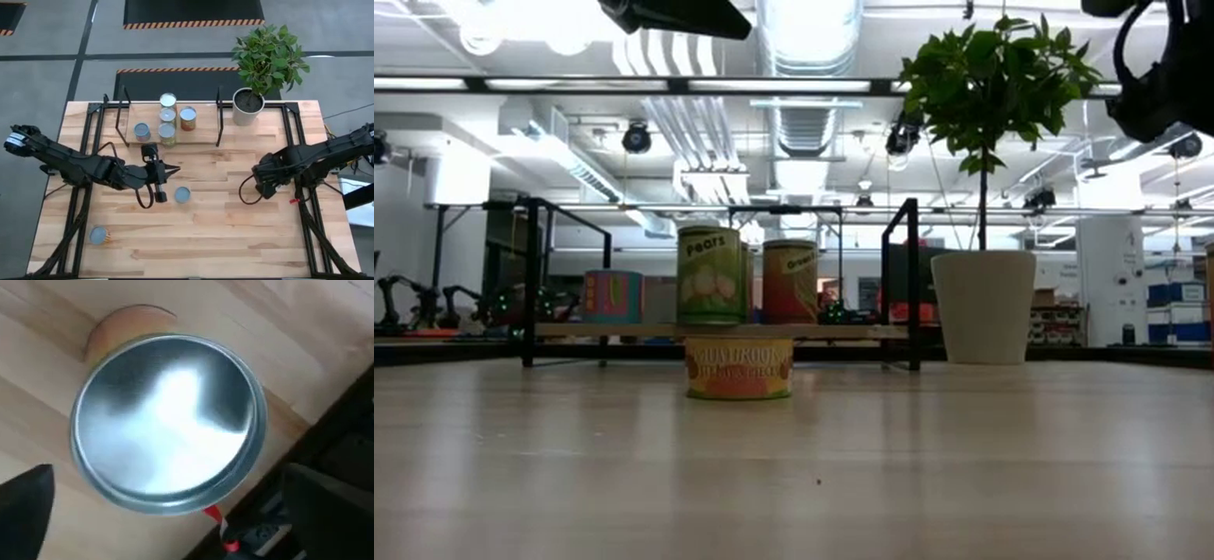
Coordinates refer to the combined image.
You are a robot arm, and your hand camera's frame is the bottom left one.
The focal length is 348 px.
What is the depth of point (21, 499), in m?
0.083
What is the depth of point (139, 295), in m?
0.200
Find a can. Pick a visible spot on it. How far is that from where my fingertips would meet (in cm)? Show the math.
Where the fingertips would meet: pixel (176, 485), depth ≈ 10.9 cm
Can: pixel (168, 421), depth ≈ 12.7 cm
Ahead = object depth − fingertip depth = 12.7 − 10.9 = 1.8 cm
Right of the fingertips ≈ -0.1 cm
Down from the fingertips ≈ -2.0 cm
Straight-line distance = √(ahead² + right² + down²) = √(1.8² + (-0.1)² + (-2.0)²) = 2.7 cm
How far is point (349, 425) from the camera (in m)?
0.213
